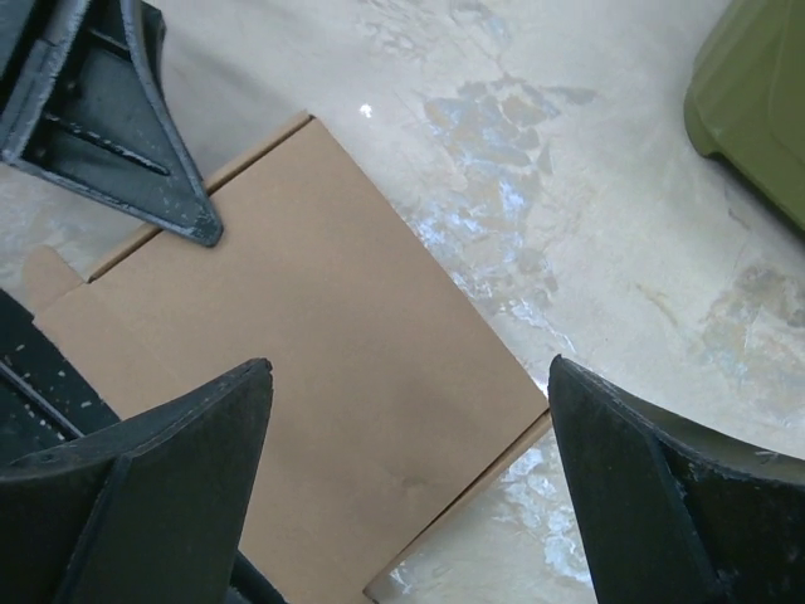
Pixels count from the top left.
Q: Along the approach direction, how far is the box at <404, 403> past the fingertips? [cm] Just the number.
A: 4
